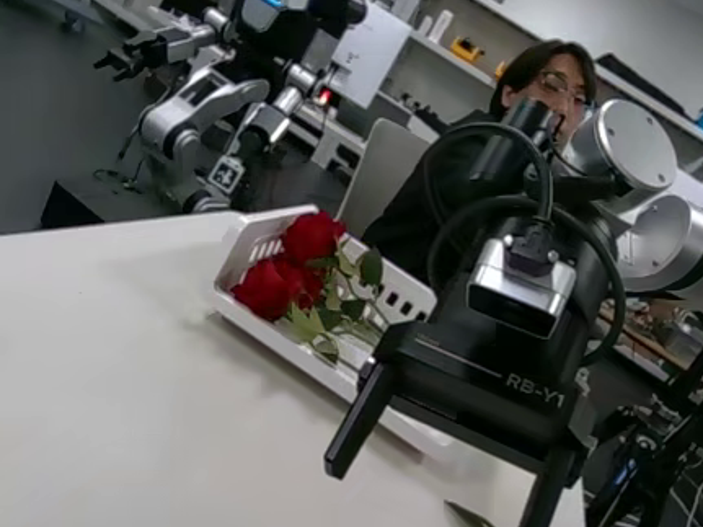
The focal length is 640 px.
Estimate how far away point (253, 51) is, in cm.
221.0
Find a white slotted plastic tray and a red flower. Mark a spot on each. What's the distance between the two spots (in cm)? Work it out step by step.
White slotted plastic tray: at (248, 242), depth ~ 77.1 cm
Red flower: at (309, 239), depth ~ 82.8 cm
Offset in the image plane ~ 6.7 cm
Depth offset = 82.8 - 77.1 = 5.7 cm
Total distance = sqrt(offset in the image plane**2 + depth offset**2) = sqrt(6.7**2 + 5.7**2) = 8.8 cm
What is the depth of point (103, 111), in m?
3.803
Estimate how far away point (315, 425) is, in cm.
68.4
